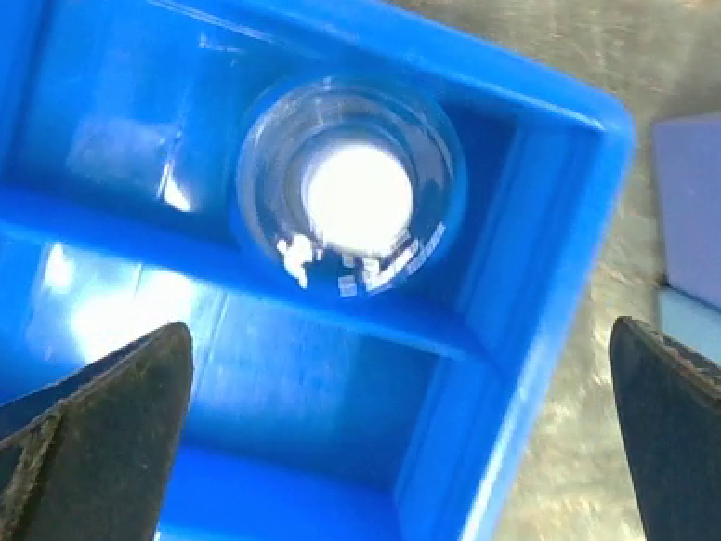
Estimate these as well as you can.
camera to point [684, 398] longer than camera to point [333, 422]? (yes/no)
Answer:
No.
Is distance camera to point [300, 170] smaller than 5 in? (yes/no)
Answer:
No.
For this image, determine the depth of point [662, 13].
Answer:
~11.2 in.
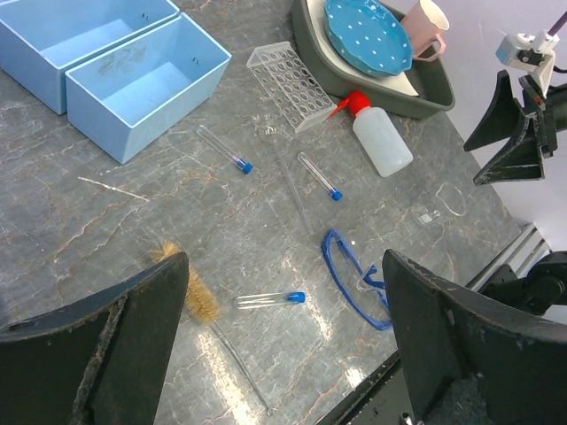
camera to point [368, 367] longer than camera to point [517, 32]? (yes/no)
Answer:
No.
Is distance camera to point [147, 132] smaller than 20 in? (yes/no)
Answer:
Yes.
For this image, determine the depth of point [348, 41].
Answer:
~24.0 in.
